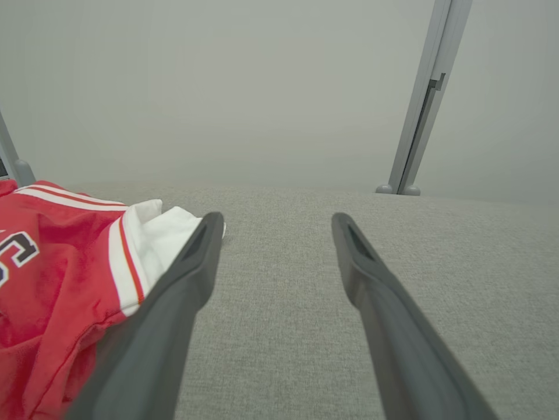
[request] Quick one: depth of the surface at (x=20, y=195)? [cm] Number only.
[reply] 23.8
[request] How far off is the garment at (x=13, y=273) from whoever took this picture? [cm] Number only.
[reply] 15.9
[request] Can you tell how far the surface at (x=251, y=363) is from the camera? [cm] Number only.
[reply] 19.1
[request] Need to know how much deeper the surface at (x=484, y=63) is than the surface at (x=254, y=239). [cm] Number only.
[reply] 24.3
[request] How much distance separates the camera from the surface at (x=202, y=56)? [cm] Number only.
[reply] 57.9
